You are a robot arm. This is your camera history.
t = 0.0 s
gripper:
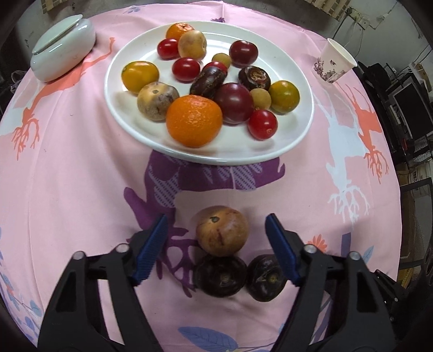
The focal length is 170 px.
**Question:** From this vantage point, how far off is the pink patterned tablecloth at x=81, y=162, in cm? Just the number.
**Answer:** 13.0

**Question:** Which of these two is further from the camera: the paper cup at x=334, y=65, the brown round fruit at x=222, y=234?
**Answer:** paper cup

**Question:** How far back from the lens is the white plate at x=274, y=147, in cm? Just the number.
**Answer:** 14.6

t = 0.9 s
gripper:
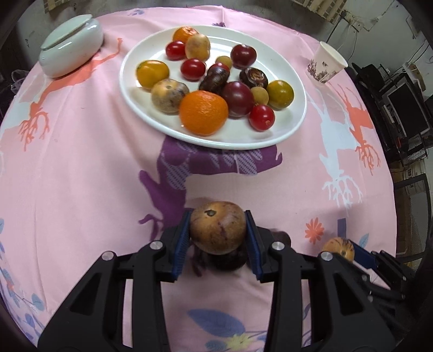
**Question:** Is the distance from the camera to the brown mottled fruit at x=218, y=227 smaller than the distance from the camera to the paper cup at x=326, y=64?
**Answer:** Yes.

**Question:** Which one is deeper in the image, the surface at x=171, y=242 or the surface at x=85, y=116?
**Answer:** surface at x=85, y=116

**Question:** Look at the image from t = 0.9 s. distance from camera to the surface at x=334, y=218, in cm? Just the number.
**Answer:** 18.6

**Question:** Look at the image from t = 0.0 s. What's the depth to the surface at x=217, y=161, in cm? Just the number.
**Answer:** 12.4

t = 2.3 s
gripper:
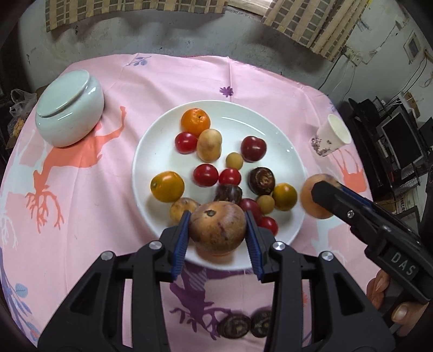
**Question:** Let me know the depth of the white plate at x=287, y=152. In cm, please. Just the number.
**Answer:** 27.1

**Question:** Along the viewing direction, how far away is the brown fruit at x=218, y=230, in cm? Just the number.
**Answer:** 9.7

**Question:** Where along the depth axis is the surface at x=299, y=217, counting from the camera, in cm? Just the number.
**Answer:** 21.6

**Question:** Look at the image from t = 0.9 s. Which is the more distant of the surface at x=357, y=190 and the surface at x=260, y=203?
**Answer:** surface at x=357, y=190

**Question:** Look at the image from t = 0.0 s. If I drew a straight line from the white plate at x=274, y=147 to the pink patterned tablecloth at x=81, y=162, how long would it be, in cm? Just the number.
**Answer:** 19.4

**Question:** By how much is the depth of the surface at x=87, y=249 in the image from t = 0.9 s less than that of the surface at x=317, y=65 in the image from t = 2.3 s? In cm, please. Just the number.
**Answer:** 60.6

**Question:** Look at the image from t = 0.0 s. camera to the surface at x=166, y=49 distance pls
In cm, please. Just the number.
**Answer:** 16.4

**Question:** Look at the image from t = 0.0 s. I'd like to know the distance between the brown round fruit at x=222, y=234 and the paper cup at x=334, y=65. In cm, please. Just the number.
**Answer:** 32.1

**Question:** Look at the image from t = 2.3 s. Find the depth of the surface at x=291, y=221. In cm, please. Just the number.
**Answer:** 21.7

